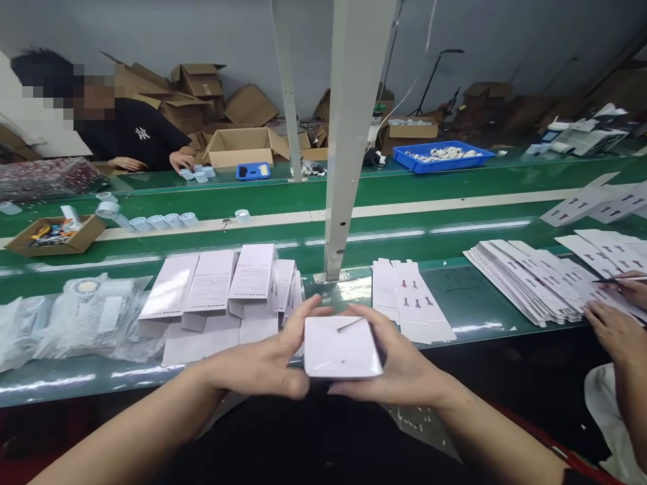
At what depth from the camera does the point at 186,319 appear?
0.36 meters

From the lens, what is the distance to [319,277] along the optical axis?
0.65 metres

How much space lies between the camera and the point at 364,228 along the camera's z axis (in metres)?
0.80

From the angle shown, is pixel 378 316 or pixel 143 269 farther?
pixel 143 269

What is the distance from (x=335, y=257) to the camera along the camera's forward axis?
508 millimetres

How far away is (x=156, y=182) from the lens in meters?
1.37

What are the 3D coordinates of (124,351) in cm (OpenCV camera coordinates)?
(-46.5, 33.7, 46.9)

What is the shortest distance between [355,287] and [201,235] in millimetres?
635

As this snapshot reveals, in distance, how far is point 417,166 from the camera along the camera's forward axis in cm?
113.9

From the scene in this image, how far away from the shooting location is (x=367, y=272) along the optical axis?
0.67 meters

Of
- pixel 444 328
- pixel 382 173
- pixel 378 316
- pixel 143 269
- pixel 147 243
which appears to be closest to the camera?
pixel 378 316

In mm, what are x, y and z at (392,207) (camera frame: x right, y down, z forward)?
(278, -187, 881)

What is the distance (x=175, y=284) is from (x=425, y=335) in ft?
1.95

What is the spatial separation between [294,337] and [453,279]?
630 mm

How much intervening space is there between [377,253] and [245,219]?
1.747 feet

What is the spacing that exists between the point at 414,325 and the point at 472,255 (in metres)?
0.39

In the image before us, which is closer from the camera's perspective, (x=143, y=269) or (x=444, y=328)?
(x=444, y=328)

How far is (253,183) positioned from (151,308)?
90.1cm

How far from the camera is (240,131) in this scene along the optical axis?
60.62 inches

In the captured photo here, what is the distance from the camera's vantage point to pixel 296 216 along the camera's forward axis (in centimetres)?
88.4

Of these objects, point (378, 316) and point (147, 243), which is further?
point (147, 243)

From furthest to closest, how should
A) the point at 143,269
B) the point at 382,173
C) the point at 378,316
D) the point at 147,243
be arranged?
1. the point at 382,173
2. the point at 147,243
3. the point at 143,269
4. the point at 378,316

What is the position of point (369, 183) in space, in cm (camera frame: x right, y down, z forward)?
(26.6, -45.0, 125.7)
